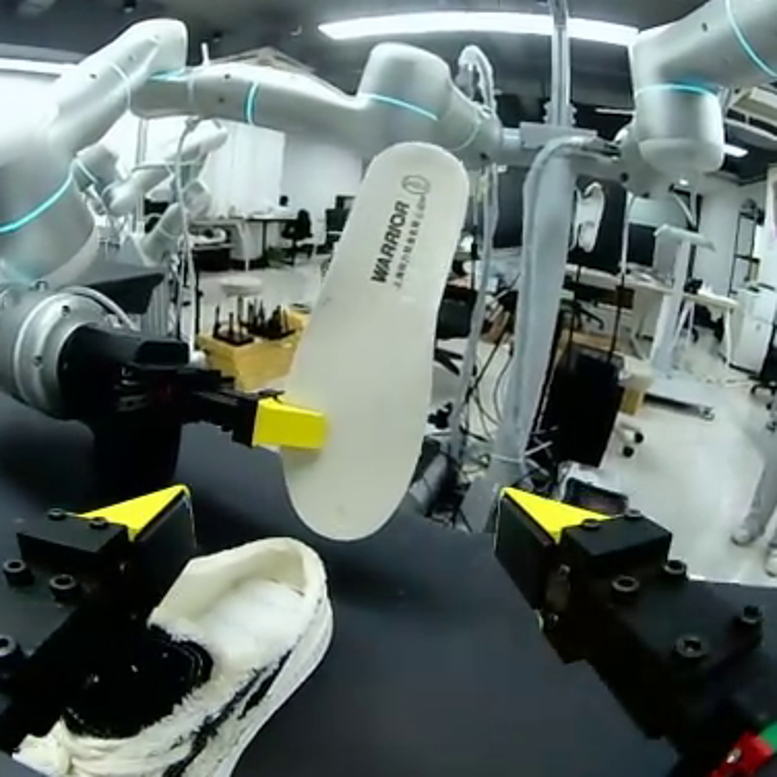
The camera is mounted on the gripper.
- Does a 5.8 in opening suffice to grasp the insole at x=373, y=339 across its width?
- yes
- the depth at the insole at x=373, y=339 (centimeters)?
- approximately 24.9 cm
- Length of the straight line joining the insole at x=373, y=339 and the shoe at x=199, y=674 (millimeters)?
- approximately 191 mm
